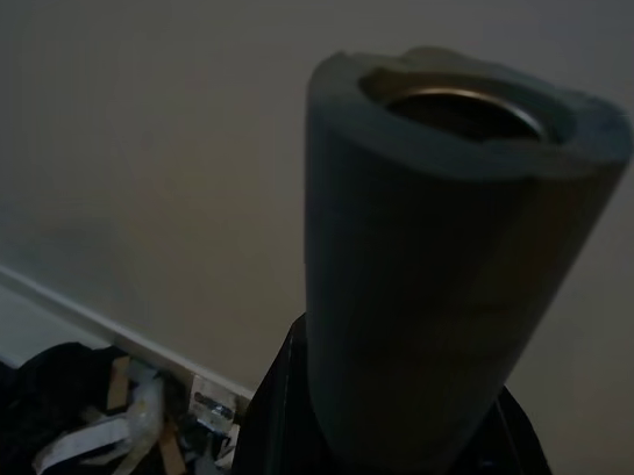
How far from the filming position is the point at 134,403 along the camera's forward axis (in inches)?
25.93

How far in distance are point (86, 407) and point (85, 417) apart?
1.5 cm

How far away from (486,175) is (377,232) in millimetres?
13

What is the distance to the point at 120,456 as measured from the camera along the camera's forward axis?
0.632 m

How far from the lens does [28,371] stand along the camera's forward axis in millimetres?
665

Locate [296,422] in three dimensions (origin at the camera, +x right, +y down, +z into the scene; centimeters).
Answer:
(-0.3, 2.6, 6.6)

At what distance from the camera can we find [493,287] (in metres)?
0.053

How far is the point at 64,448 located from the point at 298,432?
69.5cm

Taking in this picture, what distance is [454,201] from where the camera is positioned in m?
0.048

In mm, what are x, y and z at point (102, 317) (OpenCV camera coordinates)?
(-315, 118, 710)

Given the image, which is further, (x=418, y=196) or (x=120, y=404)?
(x=120, y=404)

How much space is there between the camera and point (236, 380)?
0.598 metres

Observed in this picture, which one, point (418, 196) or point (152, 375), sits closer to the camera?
point (418, 196)

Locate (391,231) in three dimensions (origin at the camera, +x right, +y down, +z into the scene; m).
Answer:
(0.008, -0.001, 0.052)

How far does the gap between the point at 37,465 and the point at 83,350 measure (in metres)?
0.154

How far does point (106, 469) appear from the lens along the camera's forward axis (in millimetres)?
623

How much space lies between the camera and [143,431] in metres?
0.632

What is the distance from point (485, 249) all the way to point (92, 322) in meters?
0.781

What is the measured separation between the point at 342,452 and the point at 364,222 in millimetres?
32

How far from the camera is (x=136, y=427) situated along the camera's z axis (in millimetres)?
634
